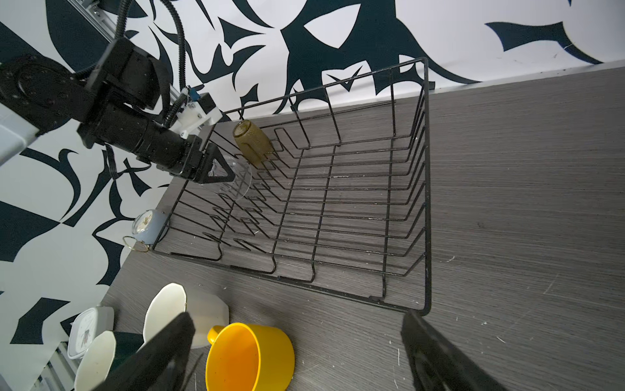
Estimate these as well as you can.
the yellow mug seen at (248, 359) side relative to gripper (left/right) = left
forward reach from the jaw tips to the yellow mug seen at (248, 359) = 12.5 centimeters
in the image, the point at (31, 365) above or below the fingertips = below
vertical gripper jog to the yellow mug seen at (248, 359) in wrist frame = 25.5 centimeters down
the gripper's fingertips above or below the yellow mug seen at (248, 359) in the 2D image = above
